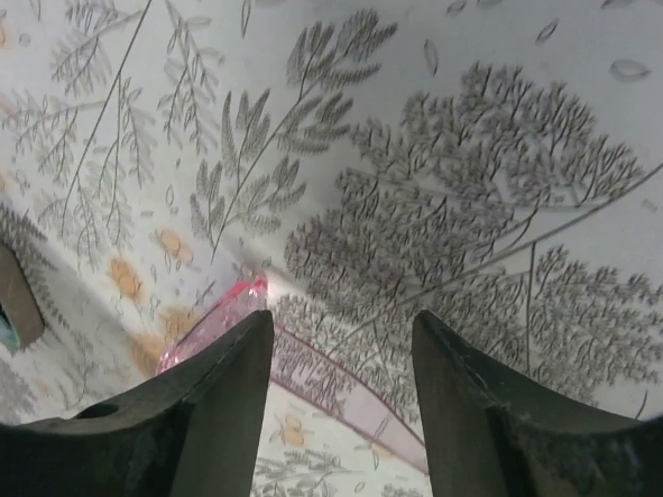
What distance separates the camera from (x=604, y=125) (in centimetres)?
10.5

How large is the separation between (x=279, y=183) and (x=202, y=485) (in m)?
0.099

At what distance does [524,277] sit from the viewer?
0.133 meters

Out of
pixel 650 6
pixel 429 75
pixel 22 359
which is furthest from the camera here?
pixel 22 359

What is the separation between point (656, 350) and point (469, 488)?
8.2 centimetres

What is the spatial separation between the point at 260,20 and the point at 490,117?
66 mm

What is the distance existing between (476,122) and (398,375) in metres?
0.096

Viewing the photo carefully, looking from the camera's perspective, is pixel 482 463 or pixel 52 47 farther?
pixel 52 47

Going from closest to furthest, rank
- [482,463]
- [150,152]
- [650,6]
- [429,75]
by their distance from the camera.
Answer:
[482,463], [650,6], [429,75], [150,152]

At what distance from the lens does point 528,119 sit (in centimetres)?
11.2

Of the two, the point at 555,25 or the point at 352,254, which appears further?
the point at 352,254

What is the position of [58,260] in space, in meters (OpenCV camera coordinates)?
(-0.136, 0.006, 0.244)

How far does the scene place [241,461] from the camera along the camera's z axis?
103 mm

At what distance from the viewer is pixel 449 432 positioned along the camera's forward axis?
9.1cm

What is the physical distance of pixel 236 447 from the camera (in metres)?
0.098

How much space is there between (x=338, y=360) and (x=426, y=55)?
11.5 centimetres

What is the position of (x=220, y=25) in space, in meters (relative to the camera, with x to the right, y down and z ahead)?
(-0.031, -0.062, 0.137)

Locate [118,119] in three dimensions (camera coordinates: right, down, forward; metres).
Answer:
(-0.076, -0.046, 0.174)

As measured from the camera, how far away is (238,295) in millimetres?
191

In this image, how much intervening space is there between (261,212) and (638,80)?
0.368 ft

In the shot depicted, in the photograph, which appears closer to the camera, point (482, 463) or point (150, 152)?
point (482, 463)

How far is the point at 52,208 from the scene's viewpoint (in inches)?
8.78

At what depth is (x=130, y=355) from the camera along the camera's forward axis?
0.853 feet
